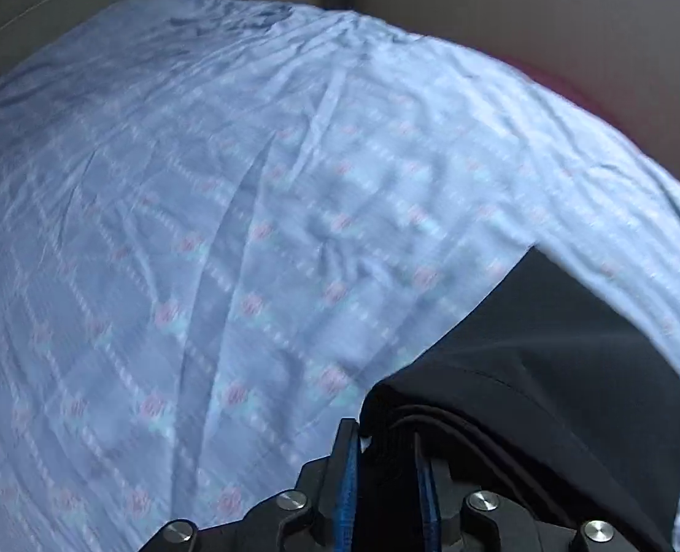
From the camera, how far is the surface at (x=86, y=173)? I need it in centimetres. 37.4 cm
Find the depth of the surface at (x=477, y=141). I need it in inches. 15.4 in
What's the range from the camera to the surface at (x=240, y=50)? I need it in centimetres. 55.7 cm
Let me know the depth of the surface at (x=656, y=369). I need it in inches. 8.9 in
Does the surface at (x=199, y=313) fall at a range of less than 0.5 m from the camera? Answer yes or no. yes
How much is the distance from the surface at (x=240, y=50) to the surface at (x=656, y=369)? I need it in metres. 0.728 m
